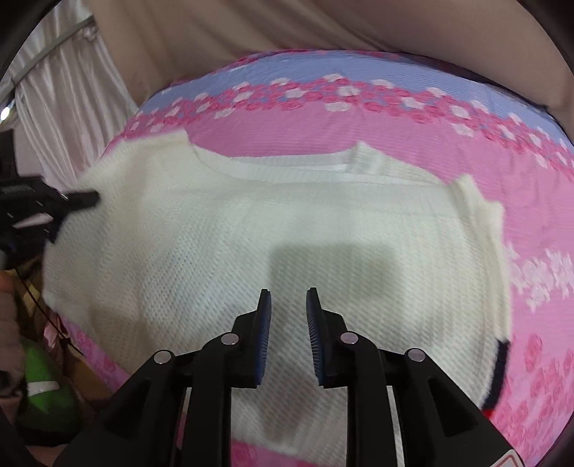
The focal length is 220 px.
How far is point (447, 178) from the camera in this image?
0.616ft

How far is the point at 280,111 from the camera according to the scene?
0.296m

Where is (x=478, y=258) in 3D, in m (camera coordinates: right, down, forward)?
(0.143, 0.014, 0.120)

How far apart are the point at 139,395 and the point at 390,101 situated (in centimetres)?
39.5

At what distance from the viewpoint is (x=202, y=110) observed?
366mm

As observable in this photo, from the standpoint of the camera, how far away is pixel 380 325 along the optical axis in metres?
0.119

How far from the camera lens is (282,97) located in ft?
1.035

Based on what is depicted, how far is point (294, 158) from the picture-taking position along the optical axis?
0.231m

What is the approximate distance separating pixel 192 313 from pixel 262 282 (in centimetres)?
5.6

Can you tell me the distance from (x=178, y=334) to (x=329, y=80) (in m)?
0.425

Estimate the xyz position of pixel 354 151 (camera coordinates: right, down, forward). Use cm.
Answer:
(7.0, -9.4, 21.3)

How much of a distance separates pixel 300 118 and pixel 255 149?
0.081m

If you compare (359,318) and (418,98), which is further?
(418,98)

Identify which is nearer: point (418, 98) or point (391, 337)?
point (391, 337)

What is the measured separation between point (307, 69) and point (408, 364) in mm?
487

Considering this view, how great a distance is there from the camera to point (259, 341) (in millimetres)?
79

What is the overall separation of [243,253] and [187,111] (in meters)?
0.407

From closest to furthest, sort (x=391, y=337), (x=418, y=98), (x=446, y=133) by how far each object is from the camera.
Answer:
1. (x=391, y=337)
2. (x=446, y=133)
3. (x=418, y=98)

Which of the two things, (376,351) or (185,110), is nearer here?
(376,351)

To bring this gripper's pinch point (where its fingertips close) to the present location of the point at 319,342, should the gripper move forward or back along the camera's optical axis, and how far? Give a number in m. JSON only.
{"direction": "back", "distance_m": 0.050}

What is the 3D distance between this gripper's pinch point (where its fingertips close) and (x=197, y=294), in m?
0.068

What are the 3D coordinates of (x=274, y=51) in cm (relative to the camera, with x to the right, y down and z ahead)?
(-3.8, -54.8, 46.9)

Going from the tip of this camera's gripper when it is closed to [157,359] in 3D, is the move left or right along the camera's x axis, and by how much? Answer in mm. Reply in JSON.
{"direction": "left", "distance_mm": 49}

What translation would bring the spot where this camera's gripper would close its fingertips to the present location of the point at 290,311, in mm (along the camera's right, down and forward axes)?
(0, 8, 5)

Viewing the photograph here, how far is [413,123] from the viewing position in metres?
0.233

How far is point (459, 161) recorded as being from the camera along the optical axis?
19.3cm

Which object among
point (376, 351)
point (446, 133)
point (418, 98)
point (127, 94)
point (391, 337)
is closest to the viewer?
point (376, 351)
